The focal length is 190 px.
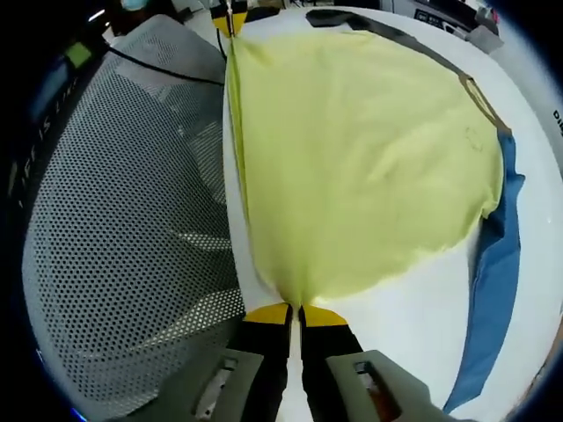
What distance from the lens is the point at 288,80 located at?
16.6 centimetres

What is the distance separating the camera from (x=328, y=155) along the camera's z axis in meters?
0.143

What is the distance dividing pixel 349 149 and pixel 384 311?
0.132 meters

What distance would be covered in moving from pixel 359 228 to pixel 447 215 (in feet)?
0.284

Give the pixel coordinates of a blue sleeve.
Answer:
(493,281)

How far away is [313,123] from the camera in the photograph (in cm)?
15.0

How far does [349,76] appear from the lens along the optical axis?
15.7cm

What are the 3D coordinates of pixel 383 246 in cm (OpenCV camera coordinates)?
(6.7, 1.9, 12.4)

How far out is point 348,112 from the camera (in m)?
0.148

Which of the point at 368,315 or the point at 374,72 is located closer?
the point at 368,315

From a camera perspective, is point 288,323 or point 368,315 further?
point 368,315

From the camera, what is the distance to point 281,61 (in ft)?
0.578

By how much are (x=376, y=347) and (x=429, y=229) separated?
0.343 ft

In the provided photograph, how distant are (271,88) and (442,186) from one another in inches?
7.84

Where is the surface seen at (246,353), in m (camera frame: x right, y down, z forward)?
(-0.019, 0.056, 0.061)

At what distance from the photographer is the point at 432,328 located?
0.106 meters

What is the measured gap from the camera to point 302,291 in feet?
0.410

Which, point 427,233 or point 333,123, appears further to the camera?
point 333,123
